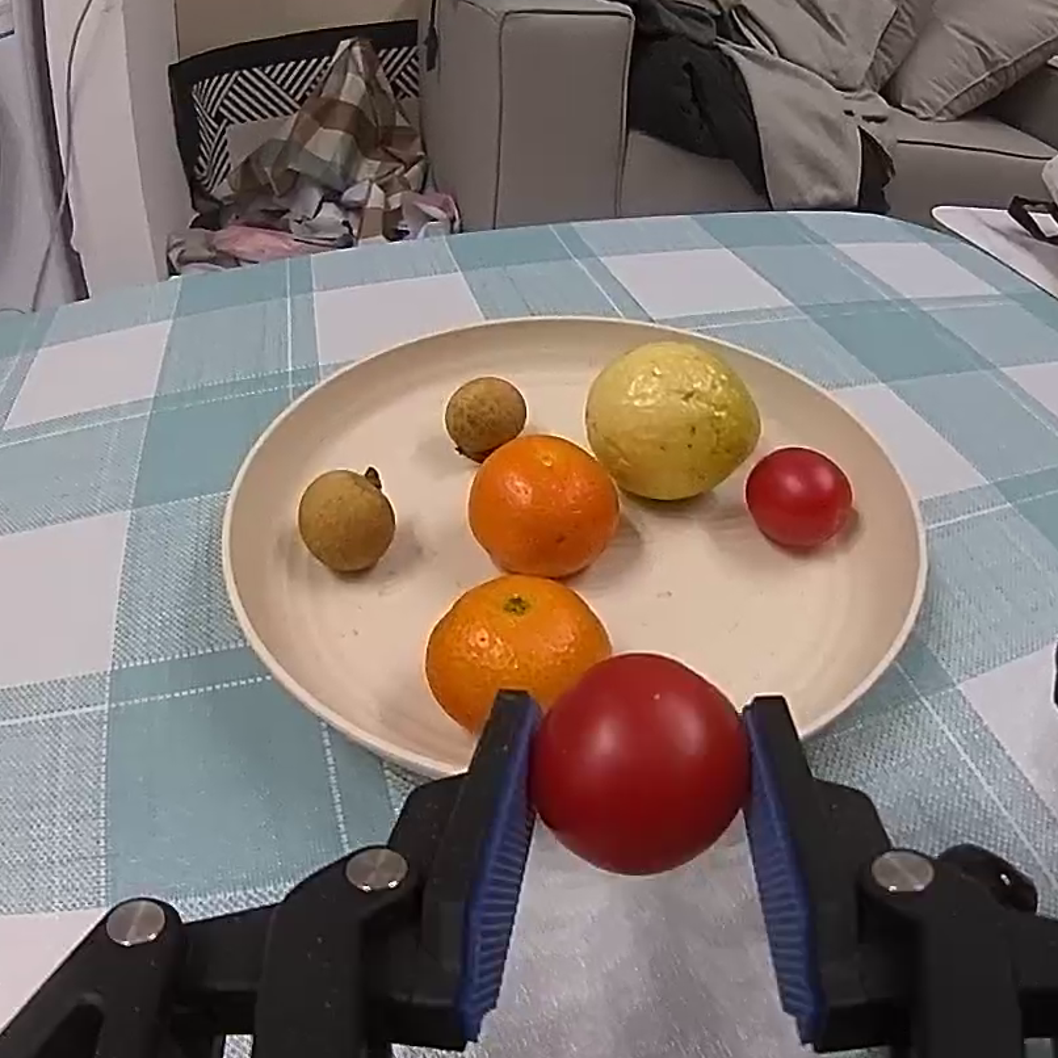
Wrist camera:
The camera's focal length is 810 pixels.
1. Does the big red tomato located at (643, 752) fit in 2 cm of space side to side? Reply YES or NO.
NO.
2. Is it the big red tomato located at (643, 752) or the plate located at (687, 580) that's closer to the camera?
The big red tomato.
